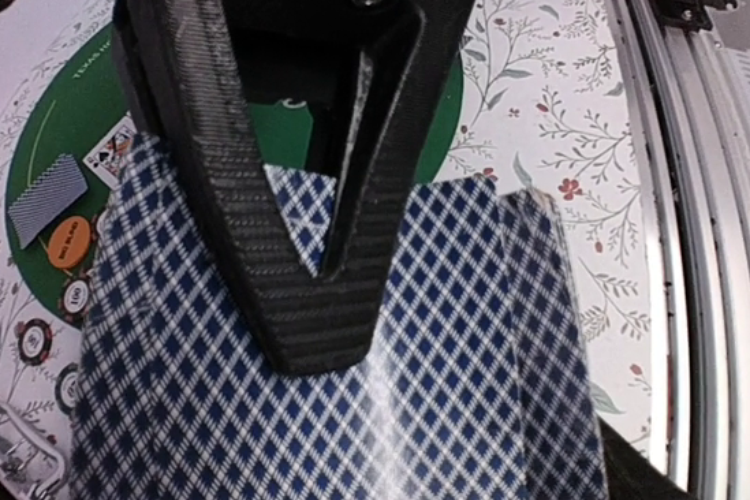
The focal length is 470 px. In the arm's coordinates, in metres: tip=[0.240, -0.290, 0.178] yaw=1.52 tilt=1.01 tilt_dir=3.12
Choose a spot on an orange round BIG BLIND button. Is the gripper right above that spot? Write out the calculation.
Orange round BIG BLIND button: pixel (70, 241)
Going straight down, the gripper lands at: (404, 429)
Error right in the image ~ -0.289 m
Error up in the image ~ 0.132 m
Image right, in the arm's axes = (cos(yaw), sin(yaw)) = (cos(1.52), sin(1.52)) = (0.051, 0.999)
Image up, in the arm's axes = (-sin(yaw), cos(yaw)) = (-0.999, 0.051)
Move = error right * image right + error up * image up = -0.289 * (0.051, 0.999) + 0.132 * (-0.999, 0.051) = (-0.147, -0.282) m
Target = tip + move = (0.240, -0.290) + (-0.147, -0.282) = (0.093, -0.572) m
Distance to move = sqrt((-0.147)**2 + (-0.282)**2) = 0.318 m
Lined up (within 0.02 m)? 0.318 >= 0.02, so no
